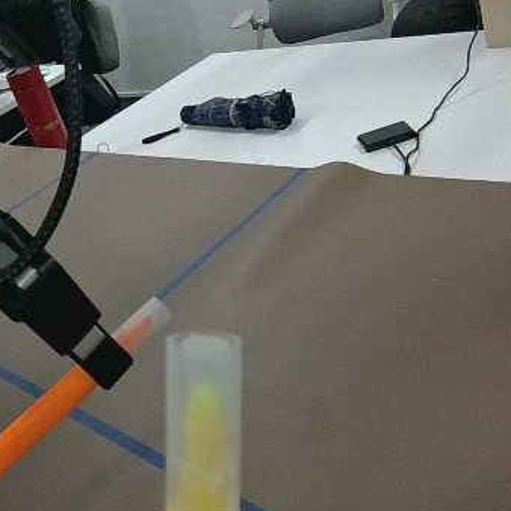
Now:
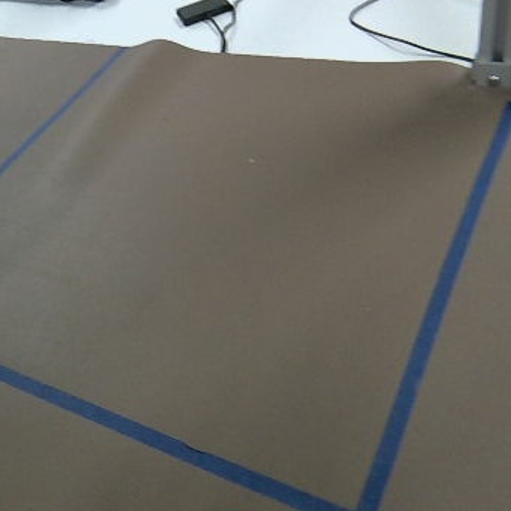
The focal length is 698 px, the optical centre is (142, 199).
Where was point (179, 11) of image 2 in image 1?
[360, 137]
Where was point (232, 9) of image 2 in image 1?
[415, 136]
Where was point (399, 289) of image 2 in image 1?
out of view
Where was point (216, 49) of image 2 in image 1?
[399, 172]
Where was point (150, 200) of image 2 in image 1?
[326, 312]
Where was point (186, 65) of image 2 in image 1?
[367, 186]
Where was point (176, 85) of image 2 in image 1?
[355, 204]
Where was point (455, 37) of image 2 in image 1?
out of view
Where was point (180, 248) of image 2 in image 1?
[356, 361]
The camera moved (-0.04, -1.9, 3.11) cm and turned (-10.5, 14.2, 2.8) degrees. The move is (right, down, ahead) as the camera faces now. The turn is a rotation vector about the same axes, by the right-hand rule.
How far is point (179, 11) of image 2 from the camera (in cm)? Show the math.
In image 1: (360, 137)
Lens distortion: small
Corrected for the turn = (360, 137) rotated by (10.5, -14.2, -2.8) degrees = (178, 3)
Disparity in y = 3 - 11 = -8 px, too small to triangulate
Depth by eye ~ 102.6 cm
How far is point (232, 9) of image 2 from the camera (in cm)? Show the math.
In image 1: (415, 136)
Lens distortion: small
Corrected for the turn = (415, 136) rotated by (10.5, -14.2, -2.8) degrees = (229, 2)
Disparity in y = 2 - 9 = -7 px, too small to triangulate
Depth by eye ~ 101.1 cm
